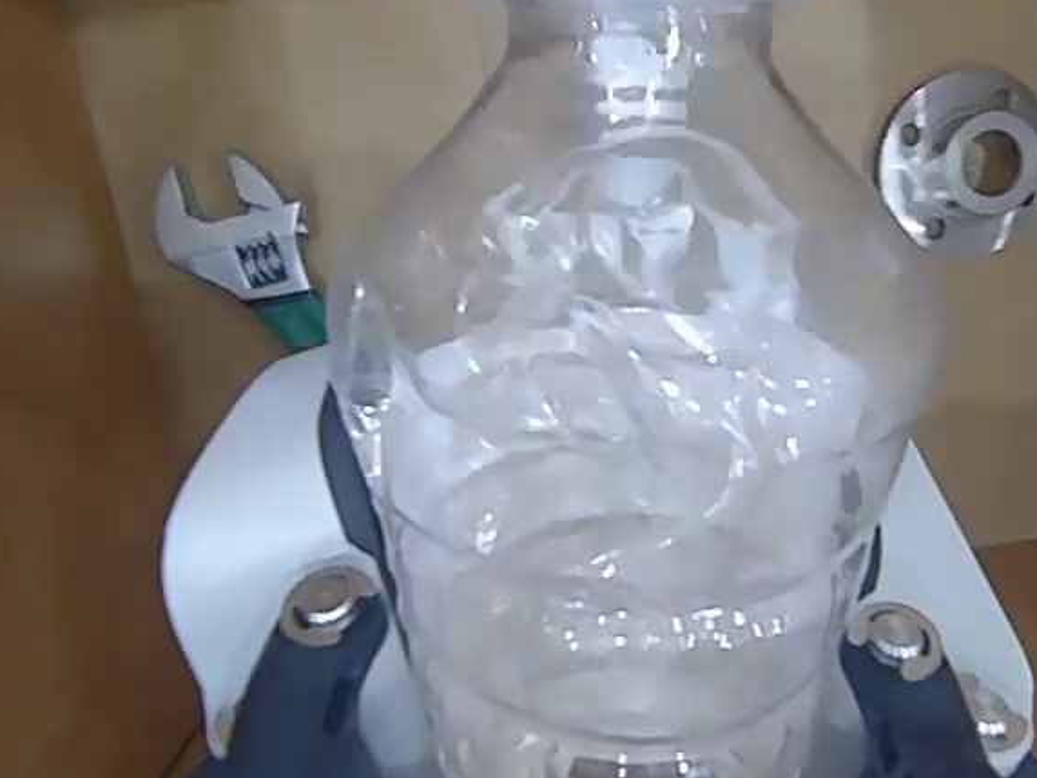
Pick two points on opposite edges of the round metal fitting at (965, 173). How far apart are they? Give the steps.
True span ≈ 5.5 cm
Opposite edges: (965, 68), (965, 251)
Apparent span = 251 - 68 = 183 px
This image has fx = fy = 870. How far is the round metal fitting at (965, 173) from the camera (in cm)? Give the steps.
Depth = focal length × true span / apparent span = 870 × 5.5 / 183 = 26.1 cm
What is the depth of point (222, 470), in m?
0.111
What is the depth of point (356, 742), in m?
0.090
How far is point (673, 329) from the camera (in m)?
0.083
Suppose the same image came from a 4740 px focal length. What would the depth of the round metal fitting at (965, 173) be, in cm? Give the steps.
Depth = focal length × true span / apparent span = 4740 × 5.5 / 183 = 142.5 cm
